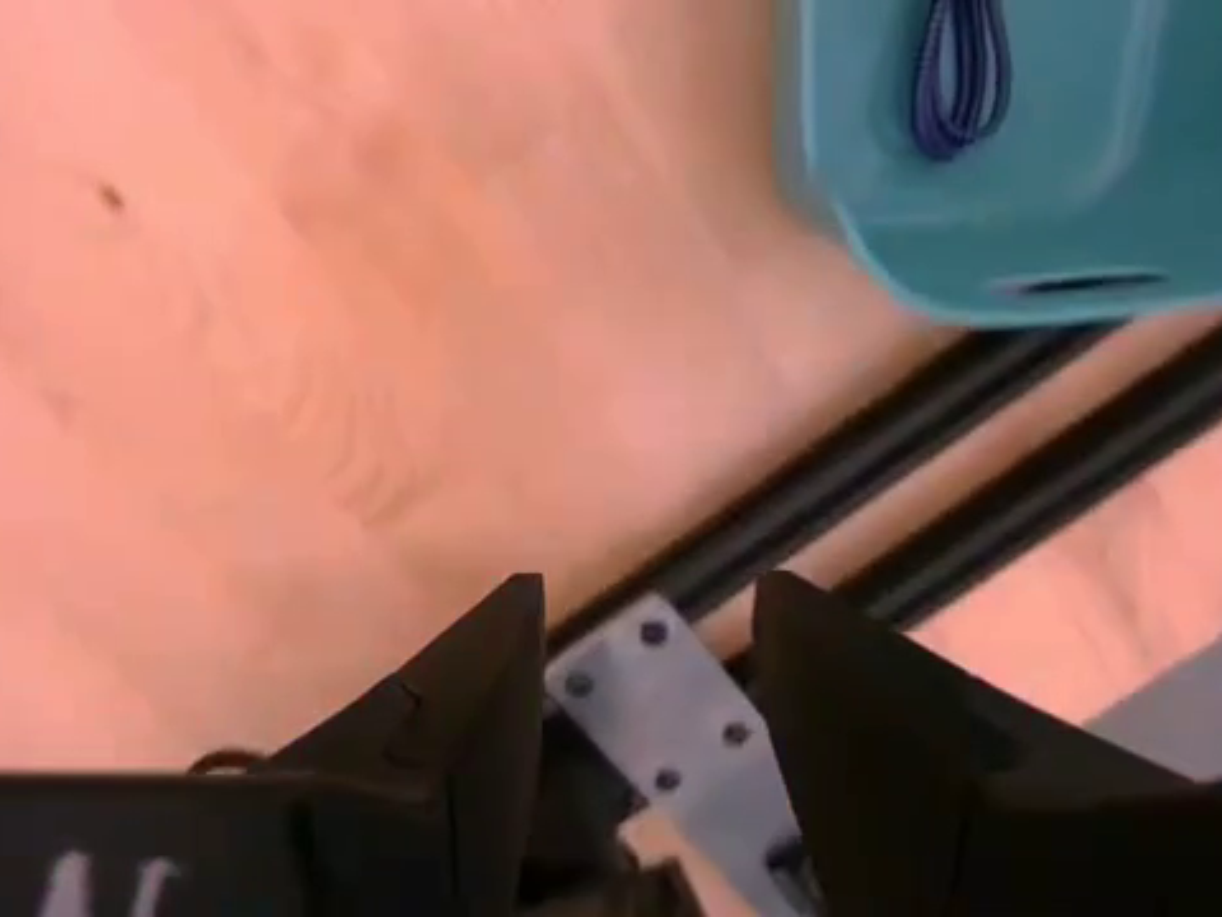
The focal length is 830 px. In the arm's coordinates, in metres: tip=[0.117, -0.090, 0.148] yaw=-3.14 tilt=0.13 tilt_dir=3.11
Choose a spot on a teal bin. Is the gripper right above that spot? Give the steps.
Teal bin: pixel (1164, 189)
Going straight down, the gripper lands at: (535, 345)
Offset right in the image ≈ 0.174 m
Offset up in the image ≈ 0.047 m
Image right, in the arm's axes = (cos(yaw), sin(yaw)) = (cos(-3.14), sin(-3.14)) = (-1.000, -0.002)
Image up, in the arm's axes = (-sin(yaw), cos(yaw)) = (0.002, -1.000)
Move = offset right × image right + offset up × image up = 0.174 × (-1.000, -0.002) + 0.047 × (0.002, -1.000) = (-0.174, -0.047) m
New position = tip + move = (0.117, -0.090) + (-0.174, -0.047) = (-0.057, -0.137) m
Distance to move = √((-0.174)² + (-0.047)²) = 0.180 m
Lined up (within 0.02 m)? 0.180 ≥ 0.02, so no
